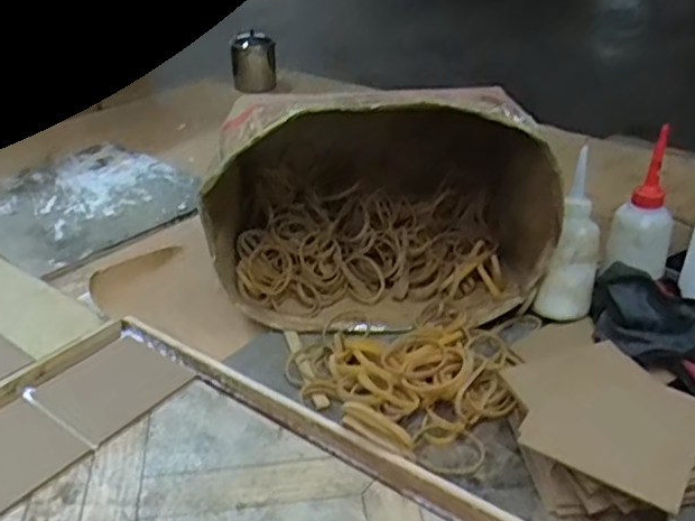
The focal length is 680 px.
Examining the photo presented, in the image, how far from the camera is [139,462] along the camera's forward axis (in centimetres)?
51.2

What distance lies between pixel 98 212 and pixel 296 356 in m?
0.401

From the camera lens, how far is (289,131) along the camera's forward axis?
0.762 meters

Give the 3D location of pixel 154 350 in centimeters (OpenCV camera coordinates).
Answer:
(-17.8, 8.2, 61.8)

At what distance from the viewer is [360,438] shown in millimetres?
502

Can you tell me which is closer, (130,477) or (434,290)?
(130,477)

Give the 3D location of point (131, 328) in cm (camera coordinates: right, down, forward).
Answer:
(-20.5, 6.5, 64.0)

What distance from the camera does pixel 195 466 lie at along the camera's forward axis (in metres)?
0.508

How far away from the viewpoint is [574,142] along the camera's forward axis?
1.067 metres

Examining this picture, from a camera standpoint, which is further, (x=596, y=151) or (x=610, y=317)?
(x=596, y=151)

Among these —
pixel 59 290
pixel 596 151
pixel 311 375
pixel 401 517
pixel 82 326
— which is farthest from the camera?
pixel 596 151

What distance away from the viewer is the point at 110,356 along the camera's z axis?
2.023 ft

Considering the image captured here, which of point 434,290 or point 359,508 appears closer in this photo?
point 359,508

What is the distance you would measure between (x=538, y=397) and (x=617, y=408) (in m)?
0.059

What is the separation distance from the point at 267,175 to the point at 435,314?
23.6cm

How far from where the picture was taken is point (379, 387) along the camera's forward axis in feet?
1.813

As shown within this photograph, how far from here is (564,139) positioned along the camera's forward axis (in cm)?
108.2

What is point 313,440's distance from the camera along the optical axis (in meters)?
0.529

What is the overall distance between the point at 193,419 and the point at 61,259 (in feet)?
1.056

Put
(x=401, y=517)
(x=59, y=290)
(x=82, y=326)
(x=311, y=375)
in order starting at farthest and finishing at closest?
(x=59, y=290), (x=82, y=326), (x=311, y=375), (x=401, y=517)

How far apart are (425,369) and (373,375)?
0.046 metres

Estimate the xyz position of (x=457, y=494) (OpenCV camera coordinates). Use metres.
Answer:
(0.075, 0.160, 0.461)
